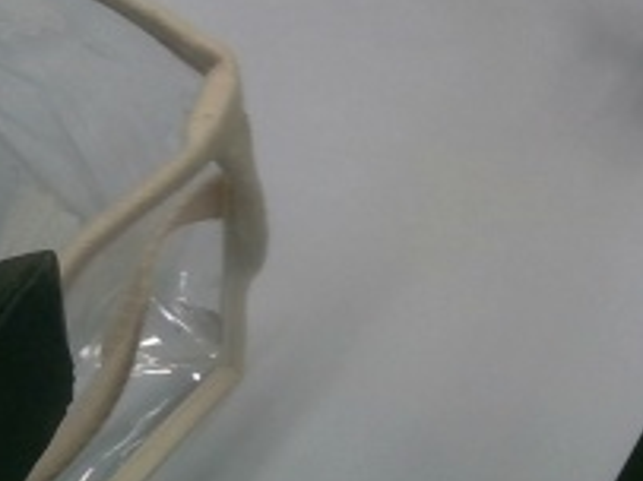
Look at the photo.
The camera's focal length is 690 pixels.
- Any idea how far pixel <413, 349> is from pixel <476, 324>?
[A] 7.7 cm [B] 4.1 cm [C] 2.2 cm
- B
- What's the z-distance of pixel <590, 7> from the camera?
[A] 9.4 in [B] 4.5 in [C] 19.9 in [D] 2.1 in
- C
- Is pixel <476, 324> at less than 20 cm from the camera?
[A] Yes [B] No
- B
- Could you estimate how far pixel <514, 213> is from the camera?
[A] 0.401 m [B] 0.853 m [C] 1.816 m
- A
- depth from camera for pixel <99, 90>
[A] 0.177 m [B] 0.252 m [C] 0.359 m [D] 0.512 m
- C
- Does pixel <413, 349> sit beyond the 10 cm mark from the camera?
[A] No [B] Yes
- B
